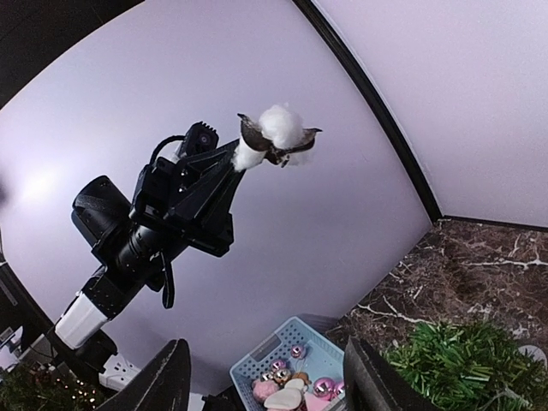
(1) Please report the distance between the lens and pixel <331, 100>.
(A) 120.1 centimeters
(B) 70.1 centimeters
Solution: B
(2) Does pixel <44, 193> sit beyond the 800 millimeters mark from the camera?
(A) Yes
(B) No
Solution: B
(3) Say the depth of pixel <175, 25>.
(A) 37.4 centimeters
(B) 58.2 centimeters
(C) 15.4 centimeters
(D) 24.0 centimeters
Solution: B
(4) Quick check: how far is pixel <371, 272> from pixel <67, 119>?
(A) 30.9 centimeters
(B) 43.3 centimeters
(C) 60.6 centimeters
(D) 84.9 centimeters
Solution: D
